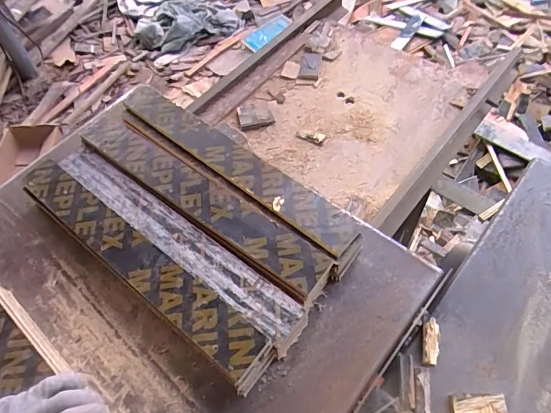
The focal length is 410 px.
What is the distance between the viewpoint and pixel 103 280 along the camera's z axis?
25.08 inches

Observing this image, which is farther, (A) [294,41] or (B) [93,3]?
(B) [93,3]

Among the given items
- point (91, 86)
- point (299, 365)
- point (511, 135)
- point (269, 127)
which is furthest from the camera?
point (91, 86)

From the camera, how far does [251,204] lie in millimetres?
636

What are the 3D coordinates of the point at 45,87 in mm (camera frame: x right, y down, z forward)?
(-1006, -520, 1787)

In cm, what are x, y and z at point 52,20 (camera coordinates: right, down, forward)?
(-103.3, -86.2, 189.6)

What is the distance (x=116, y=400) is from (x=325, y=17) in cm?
97.6

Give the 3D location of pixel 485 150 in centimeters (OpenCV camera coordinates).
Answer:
(66.6, -17.8, 129.4)

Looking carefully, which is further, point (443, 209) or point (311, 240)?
point (443, 209)

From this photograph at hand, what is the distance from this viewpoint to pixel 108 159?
28.02 inches

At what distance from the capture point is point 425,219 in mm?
1244

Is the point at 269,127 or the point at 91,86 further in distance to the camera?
the point at 91,86

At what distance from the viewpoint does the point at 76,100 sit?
1.794 meters

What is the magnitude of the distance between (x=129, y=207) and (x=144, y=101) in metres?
0.233

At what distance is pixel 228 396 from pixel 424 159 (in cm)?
53.2

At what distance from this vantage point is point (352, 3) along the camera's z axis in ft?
7.281

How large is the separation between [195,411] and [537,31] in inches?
83.92

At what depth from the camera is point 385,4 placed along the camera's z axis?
2.141 meters

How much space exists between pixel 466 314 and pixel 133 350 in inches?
18.49

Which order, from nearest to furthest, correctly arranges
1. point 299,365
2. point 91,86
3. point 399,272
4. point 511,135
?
point 299,365, point 399,272, point 511,135, point 91,86

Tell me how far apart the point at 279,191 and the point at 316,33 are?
580 mm

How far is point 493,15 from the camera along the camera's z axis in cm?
200.2

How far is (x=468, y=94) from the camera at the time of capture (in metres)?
0.880
